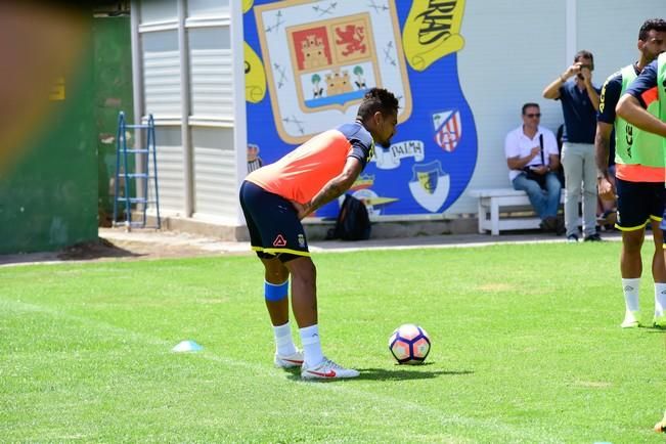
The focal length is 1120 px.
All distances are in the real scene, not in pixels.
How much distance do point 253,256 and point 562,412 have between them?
35.0 ft

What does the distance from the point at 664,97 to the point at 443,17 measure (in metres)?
12.7

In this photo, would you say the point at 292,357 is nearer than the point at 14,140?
No

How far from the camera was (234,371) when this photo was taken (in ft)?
24.7

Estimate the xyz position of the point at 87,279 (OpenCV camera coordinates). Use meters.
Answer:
(-3.11, 0.73, 14.12)

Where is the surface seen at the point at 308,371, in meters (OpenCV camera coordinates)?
(-0.16, 0.98, 7.27)

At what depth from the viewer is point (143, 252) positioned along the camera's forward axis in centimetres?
1755

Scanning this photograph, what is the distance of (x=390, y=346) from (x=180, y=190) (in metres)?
13.3

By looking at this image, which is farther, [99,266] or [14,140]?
[99,266]

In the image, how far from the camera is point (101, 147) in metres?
22.6

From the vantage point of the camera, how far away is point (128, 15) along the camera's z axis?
156cm

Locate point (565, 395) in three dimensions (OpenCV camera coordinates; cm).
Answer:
(134, 100, 643)

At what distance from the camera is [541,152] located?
61.7 feet

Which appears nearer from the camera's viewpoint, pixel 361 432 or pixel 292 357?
pixel 361 432

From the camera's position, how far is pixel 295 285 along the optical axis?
731 centimetres

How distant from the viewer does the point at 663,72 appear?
643 cm

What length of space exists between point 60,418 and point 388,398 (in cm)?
184

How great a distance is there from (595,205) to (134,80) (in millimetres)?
9372

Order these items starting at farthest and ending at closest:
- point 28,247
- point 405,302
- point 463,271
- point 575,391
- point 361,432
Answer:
point 28,247, point 463,271, point 405,302, point 575,391, point 361,432

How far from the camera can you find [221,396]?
261 inches

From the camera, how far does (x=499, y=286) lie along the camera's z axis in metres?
12.6

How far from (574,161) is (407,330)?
997 centimetres

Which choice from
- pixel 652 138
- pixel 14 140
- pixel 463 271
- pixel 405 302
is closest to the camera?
pixel 14 140
